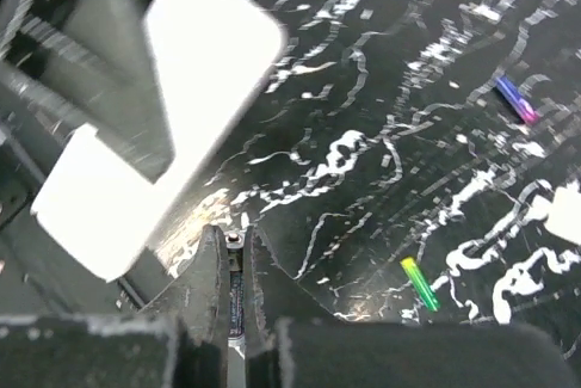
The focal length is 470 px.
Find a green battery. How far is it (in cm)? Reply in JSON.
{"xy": [410, 268], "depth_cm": 36.9}
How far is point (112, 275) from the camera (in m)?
0.207
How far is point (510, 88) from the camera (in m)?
0.386
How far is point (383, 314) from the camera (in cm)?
37.1
